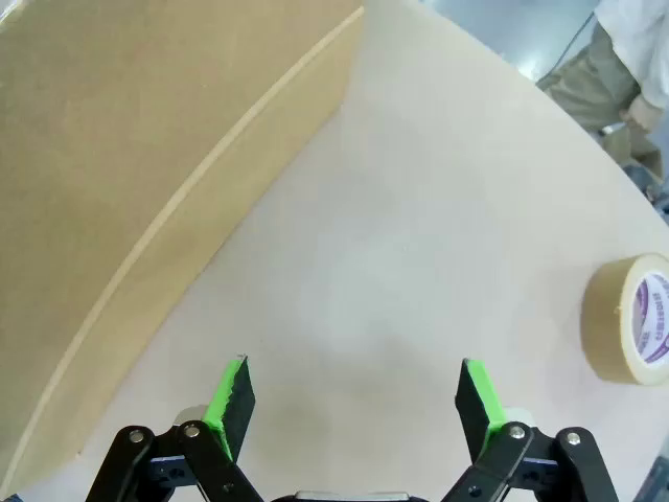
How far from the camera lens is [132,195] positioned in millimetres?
111

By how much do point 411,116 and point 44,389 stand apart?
0.971 feet

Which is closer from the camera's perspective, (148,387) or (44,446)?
(44,446)

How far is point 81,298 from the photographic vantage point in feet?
0.39

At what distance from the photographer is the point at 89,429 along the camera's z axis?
0.21 m

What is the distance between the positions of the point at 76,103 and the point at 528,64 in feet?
6.00

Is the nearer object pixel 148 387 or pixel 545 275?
pixel 148 387

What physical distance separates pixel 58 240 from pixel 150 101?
0.153 ft

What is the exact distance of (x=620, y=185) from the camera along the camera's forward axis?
0.30 metres

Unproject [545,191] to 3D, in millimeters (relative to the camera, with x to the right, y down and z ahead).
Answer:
(176, -58, 286)

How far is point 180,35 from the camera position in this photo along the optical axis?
0.259ft

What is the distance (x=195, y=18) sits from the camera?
0.258 ft

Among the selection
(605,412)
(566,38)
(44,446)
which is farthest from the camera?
(566,38)

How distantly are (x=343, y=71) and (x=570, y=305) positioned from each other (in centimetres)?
25.0

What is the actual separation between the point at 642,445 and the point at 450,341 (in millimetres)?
266

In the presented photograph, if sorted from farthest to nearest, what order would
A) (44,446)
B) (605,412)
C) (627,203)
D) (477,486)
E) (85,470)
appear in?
(627,203)
(605,412)
(85,470)
(44,446)
(477,486)

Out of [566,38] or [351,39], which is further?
[566,38]

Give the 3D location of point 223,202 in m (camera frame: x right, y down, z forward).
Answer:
(-0.061, -0.031, 0.194)

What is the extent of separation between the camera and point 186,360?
23.4 centimetres

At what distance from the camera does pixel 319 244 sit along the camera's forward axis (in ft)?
0.84

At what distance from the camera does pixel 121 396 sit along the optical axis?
22.3 centimetres

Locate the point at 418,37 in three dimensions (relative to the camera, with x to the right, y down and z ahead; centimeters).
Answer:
(7.3, -20.2, 29.8)

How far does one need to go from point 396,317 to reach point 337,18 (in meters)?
0.19
